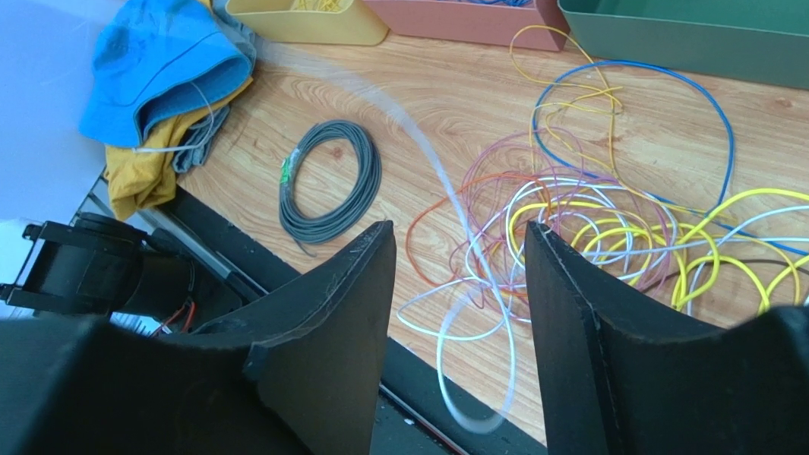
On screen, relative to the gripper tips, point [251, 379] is lower.
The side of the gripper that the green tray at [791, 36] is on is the right.
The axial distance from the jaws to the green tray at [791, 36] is 6 in.
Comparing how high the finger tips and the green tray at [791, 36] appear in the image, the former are lower.
